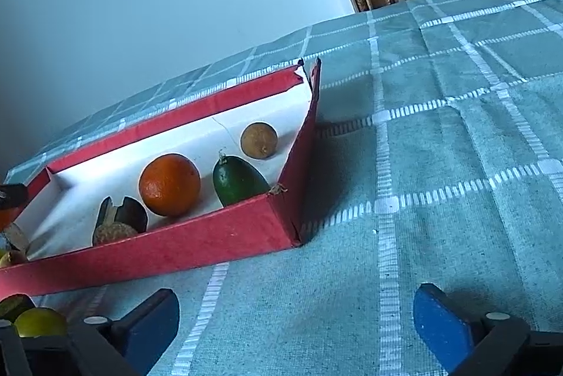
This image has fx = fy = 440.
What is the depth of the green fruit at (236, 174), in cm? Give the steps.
Real size ≈ 2.6 cm
Edges: (213, 183), (255, 168)
Size in pixels = √((255 − 213)² + (183 − 168)²) = 45 px
Distance from the camera = focal length × real size ÷ size in pixels = 440 × 2.6 ÷ 45 = 25.4 cm
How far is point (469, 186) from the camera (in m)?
0.210
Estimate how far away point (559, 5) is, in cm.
38.3
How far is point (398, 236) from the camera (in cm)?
20.0
